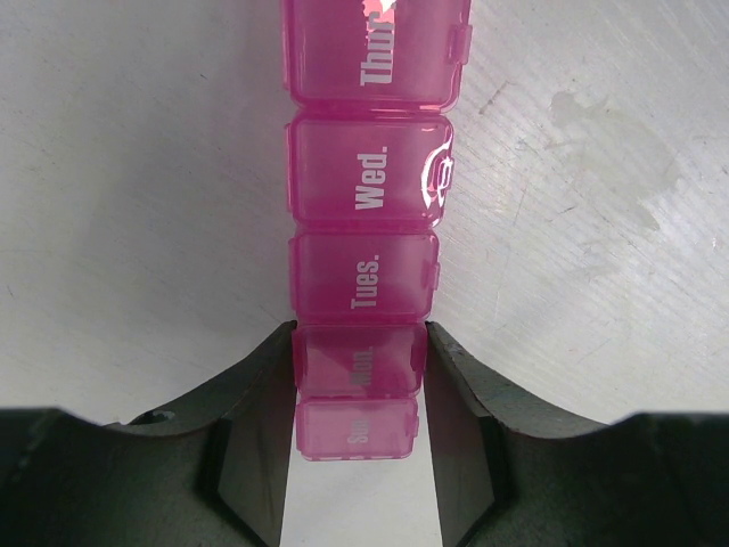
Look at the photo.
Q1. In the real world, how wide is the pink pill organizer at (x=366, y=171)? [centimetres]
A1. Best guess: 3cm.

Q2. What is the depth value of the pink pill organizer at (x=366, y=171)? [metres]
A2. Approximately 0.11m.

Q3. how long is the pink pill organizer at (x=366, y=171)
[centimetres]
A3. Around 4cm, longest side.

